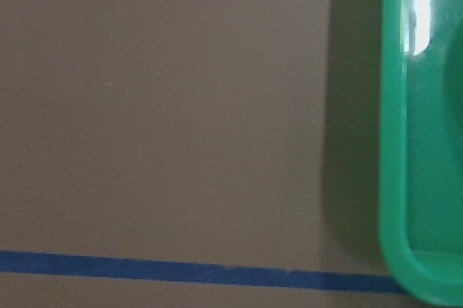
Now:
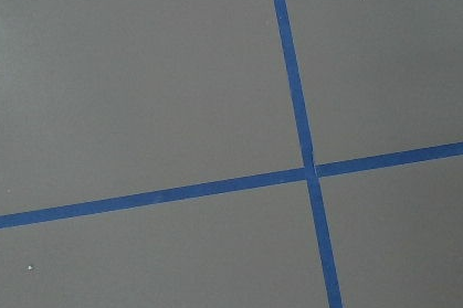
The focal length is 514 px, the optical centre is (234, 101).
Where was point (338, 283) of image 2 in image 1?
out of view
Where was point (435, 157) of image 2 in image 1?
out of view
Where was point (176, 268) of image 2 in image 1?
out of view
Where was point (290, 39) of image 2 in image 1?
out of view
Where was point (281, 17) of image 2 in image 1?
out of view
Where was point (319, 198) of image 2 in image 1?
out of view
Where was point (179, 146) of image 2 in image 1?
out of view
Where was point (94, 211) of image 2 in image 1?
out of view
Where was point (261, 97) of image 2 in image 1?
out of view
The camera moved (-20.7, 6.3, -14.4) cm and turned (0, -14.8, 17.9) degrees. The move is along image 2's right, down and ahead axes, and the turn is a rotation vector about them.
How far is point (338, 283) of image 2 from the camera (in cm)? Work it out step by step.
In image 1: out of view, so can't triangulate
Estimated depth ≈ 38.7 cm
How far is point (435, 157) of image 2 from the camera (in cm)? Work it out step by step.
In image 1: out of view, so can't triangulate
Estimated depth ≈ 40.1 cm
